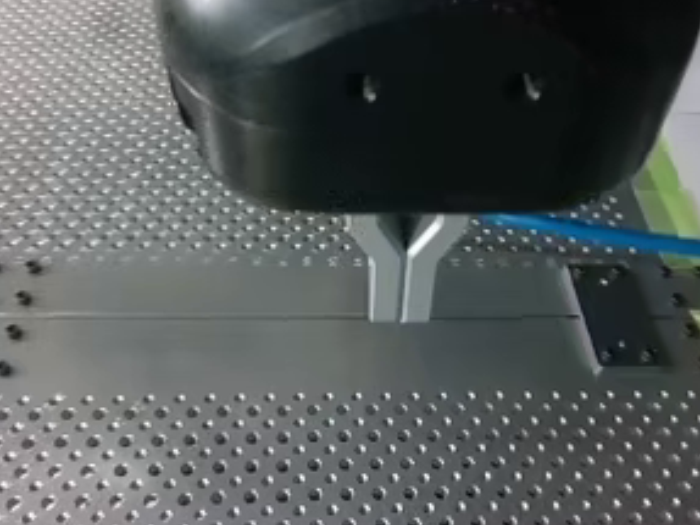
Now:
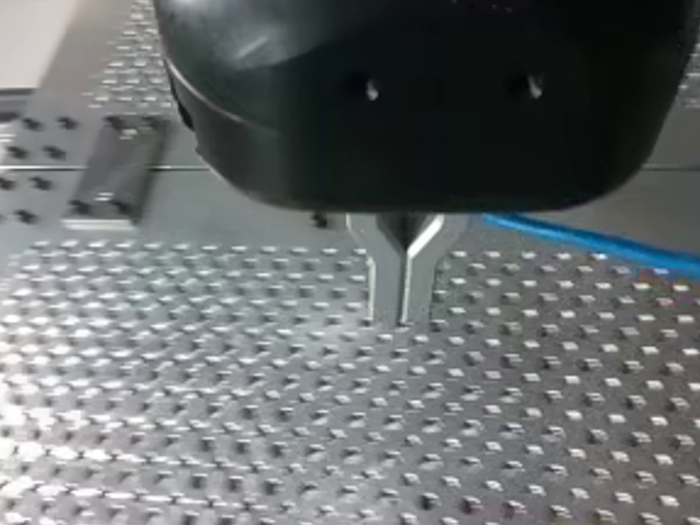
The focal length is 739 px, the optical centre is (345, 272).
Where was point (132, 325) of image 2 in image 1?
out of view
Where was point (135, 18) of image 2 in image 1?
out of view
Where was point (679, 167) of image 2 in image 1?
[285, 316]
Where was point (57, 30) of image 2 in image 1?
out of view
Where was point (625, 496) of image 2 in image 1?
out of view
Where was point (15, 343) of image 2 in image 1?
out of view
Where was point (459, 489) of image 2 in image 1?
out of view
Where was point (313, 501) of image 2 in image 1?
out of view
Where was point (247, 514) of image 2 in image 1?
out of view
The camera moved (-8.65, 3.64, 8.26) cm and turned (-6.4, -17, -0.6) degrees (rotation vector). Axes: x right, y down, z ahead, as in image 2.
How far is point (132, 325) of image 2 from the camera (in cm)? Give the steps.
Same point in image 1: out of view, so can't triangulate
Depth ≈ 45.3 cm
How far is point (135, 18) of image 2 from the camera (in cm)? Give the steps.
Same point in image 1: out of view, so can't triangulate
Depth ≈ 63.3 cm
